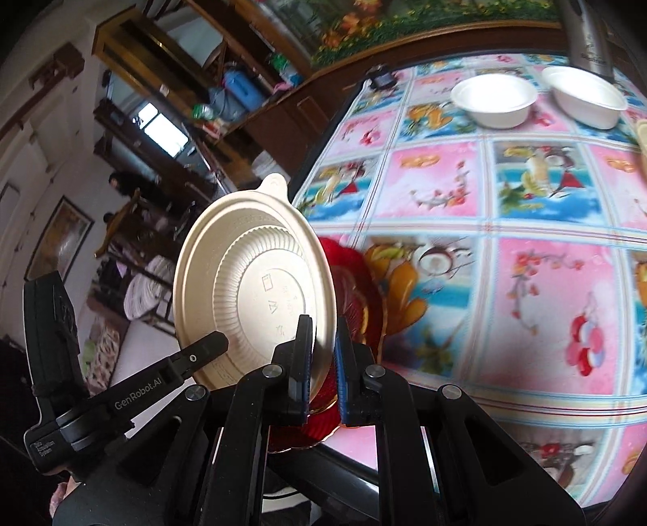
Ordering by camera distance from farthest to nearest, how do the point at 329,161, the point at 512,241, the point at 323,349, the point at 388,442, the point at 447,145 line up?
the point at 329,161 > the point at 447,145 > the point at 512,241 > the point at 323,349 > the point at 388,442

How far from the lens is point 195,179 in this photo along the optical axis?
10.664 feet

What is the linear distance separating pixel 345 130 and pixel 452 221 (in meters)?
0.336

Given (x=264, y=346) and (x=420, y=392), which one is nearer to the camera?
(x=420, y=392)

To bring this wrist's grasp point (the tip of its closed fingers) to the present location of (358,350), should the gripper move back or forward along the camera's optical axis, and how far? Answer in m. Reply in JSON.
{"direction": "back", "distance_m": 0.036}

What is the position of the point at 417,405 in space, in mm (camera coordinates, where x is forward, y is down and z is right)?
(66, 45, 31)

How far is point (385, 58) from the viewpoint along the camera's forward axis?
0.915 meters

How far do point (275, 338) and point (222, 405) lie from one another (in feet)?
0.359

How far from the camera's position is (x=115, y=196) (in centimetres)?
251.7

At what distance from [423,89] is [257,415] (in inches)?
22.14

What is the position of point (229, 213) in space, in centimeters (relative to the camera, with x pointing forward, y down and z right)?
(16.2, -3.5, -6.3)

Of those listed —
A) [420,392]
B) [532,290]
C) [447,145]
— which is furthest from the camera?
[447,145]

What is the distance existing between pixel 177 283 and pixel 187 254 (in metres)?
0.025

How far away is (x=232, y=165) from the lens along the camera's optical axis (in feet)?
6.819

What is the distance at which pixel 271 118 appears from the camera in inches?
54.75

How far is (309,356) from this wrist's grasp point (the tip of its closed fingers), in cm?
3.8

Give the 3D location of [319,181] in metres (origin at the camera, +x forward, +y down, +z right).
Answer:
(0.395, -0.137, -0.001)

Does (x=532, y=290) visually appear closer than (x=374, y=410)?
No

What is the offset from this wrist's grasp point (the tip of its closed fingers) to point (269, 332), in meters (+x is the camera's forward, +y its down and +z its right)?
(0.050, 0.014, -0.039)

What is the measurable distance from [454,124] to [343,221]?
0.227 m

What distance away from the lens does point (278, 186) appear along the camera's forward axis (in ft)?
0.496

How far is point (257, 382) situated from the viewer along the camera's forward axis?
73mm

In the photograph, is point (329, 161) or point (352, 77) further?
point (352, 77)

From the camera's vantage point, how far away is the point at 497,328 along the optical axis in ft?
0.486

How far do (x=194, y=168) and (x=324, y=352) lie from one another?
14.354 feet

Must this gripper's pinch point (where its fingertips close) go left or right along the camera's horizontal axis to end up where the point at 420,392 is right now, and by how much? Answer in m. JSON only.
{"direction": "right", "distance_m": 0.032}

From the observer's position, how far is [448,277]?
0.195 m
